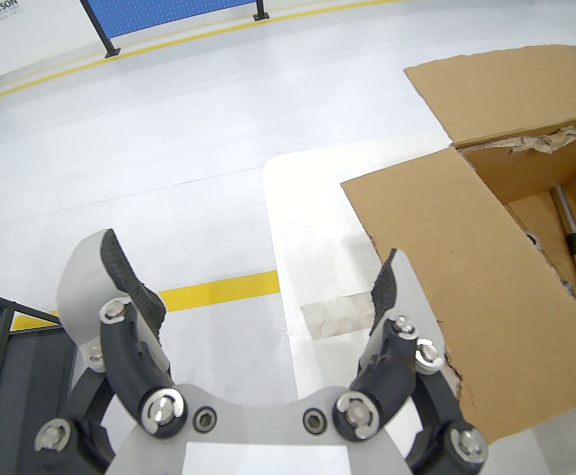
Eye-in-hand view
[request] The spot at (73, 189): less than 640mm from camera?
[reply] nope
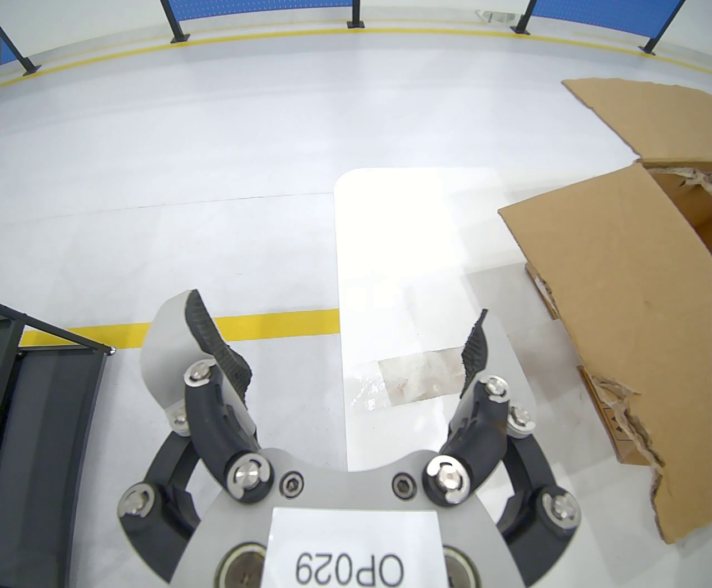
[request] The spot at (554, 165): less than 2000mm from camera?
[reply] yep
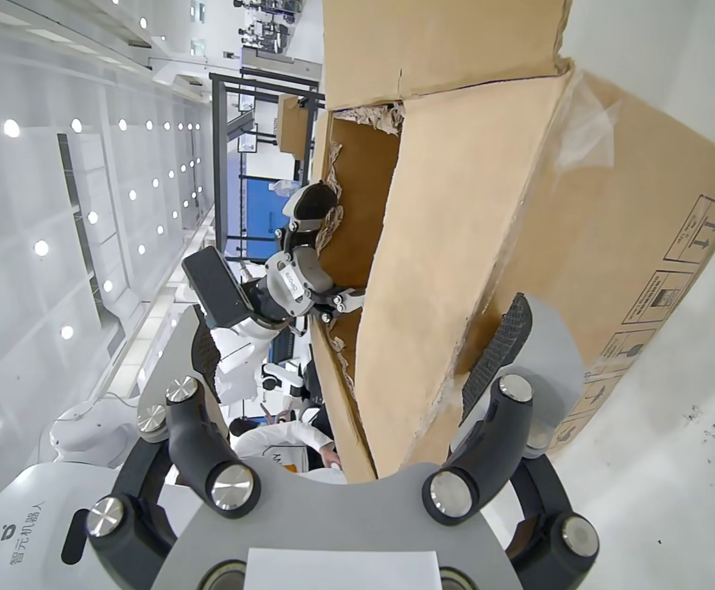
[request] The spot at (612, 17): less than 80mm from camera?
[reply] nope
